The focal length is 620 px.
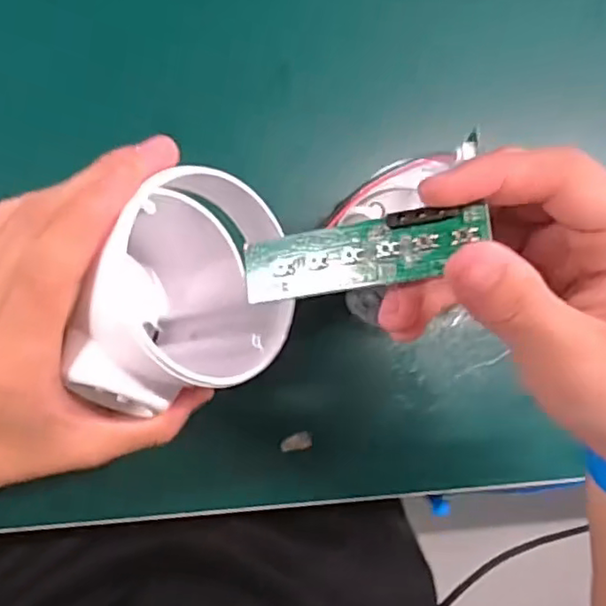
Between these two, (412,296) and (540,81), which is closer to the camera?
(412,296)

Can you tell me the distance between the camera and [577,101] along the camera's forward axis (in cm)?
43.6

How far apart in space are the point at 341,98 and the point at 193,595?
1.219 ft

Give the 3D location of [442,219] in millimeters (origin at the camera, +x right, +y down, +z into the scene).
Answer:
(43, -26, 192)

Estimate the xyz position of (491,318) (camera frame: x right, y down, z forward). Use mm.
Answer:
(55, 5, 181)

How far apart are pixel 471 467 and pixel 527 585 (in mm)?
149

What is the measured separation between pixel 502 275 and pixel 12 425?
0.177m

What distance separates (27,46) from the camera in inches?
16.90

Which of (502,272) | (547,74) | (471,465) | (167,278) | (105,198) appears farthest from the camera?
(547,74)

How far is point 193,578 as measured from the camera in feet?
1.173

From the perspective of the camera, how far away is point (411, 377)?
34.1 centimetres

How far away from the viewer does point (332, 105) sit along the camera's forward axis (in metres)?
0.496

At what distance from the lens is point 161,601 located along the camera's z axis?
0.351 meters

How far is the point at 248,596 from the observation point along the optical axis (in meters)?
0.355

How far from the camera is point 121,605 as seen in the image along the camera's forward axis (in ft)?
1.133

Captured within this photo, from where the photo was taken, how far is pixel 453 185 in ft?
0.606

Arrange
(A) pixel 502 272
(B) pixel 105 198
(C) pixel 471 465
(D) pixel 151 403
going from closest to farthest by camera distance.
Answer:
(A) pixel 502 272 < (B) pixel 105 198 < (D) pixel 151 403 < (C) pixel 471 465

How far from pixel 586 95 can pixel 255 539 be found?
1.202ft

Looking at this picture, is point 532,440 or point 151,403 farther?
point 532,440

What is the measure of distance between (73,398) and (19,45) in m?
0.309

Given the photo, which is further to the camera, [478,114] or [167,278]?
[478,114]

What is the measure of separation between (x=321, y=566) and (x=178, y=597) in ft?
0.280

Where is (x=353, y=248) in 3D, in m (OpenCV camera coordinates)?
(0.016, -0.017, 0.201)
